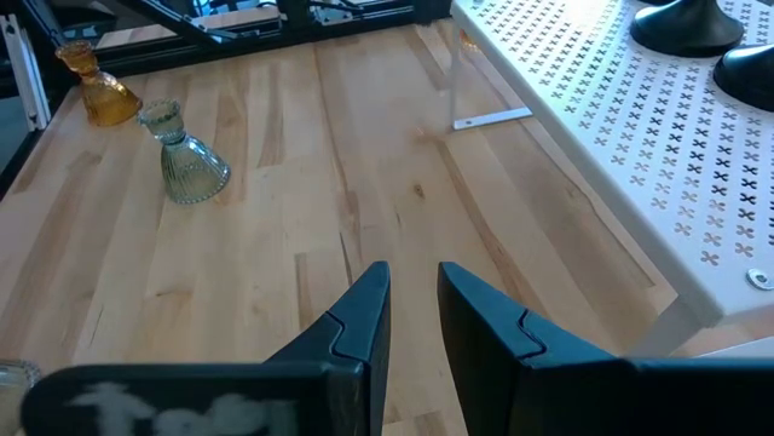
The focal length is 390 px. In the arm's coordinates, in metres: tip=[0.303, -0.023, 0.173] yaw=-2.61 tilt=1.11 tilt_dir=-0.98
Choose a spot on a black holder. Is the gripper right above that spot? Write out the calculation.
Black holder: at (686, 29)
Where the gripper would land: below the picture
Offset right in the picture ~ 0.193 m
Offset up in the picture ~ 0.214 m
Picture right, in the arm's axes = (cos(yaw), sin(yaw)) = (cos(-2.61), sin(-2.61)) = (-0.862, -0.507)
Picture up, in the arm's axes = (-sin(yaw), cos(yaw)) = (0.507, -0.862)
Move = offset right * picture right + offset up * picture up = 0.193 * (-0.862, -0.507) + 0.214 * (0.507, -0.862) = (-0.058, -0.282) m
New position = tip + move = (0.303, -0.023) + (-0.058, -0.282) = (0.245, -0.305) m
Distance to move = sqrt((-0.058)**2 + (-0.282)**2) = 0.288 m
Lined up (within 0.02 m)? 0.288 >= 0.02, so no
